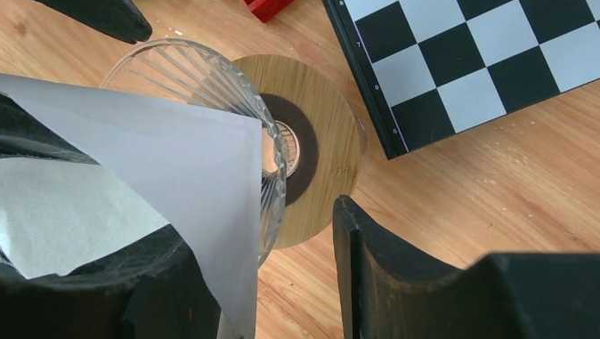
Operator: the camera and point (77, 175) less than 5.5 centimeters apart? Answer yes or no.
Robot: No
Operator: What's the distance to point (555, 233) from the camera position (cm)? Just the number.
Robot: 29.3
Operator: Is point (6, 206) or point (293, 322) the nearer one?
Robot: point (6, 206)
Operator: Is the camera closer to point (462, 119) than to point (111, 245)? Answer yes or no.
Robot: No
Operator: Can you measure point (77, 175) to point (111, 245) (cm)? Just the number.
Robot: 2.8
